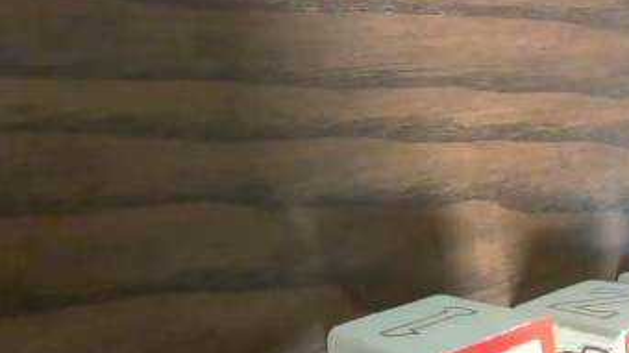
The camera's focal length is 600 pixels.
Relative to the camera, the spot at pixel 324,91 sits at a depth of twelve centimetres.
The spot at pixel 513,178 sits fourteen centimetres from the camera.
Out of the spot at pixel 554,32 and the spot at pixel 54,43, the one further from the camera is the spot at pixel 554,32.
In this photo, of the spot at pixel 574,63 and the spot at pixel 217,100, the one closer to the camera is the spot at pixel 217,100.
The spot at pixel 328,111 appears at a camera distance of twelve centimetres.
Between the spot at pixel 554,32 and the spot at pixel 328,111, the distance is seven centimetres.
